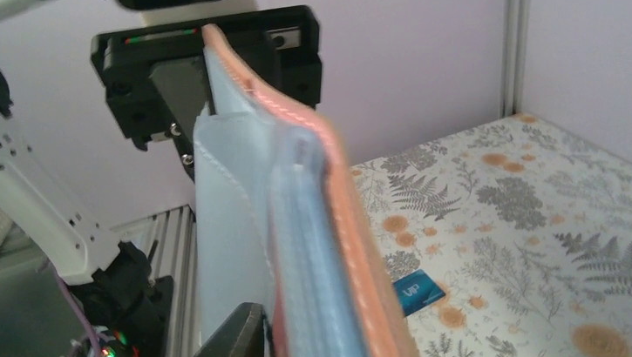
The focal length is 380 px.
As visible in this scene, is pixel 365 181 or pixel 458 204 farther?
pixel 365 181

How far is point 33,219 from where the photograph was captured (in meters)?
0.37

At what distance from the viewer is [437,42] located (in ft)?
2.40

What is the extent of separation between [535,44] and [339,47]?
372mm

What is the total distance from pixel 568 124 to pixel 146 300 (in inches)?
30.44

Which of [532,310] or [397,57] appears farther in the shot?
[397,57]

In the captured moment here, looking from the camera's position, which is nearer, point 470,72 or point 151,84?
point 151,84

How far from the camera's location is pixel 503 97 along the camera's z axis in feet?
2.69

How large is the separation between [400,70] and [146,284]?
58.5cm

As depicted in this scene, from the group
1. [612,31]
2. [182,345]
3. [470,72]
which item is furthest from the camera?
[470,72]

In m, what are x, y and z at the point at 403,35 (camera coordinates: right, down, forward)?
(0.161, -0.266, 0.708)

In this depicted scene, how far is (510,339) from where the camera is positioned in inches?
16.28

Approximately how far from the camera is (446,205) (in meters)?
0.62

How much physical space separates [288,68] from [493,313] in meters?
0.40

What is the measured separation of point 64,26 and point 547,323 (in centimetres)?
79.1

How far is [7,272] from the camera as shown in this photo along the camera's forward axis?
2.388ft

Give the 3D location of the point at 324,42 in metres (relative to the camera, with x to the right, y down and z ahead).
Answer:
(0.015, -0.245, 0.681)

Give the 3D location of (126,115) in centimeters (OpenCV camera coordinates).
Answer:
(-8.3, -2.8, 16.1)

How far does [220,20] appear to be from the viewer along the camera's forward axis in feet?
0.54

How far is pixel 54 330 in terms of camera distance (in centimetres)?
56.5

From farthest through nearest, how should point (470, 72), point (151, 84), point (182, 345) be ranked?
point (470, 72) > point (182, 345) > point (151, 84)

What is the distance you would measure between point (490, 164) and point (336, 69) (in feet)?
1.08

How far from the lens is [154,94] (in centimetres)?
15.7
